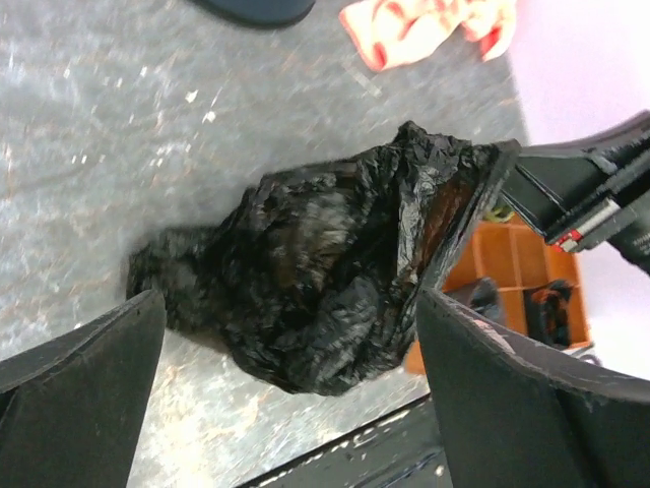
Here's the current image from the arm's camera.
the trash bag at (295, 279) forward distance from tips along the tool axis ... 9 centimetres
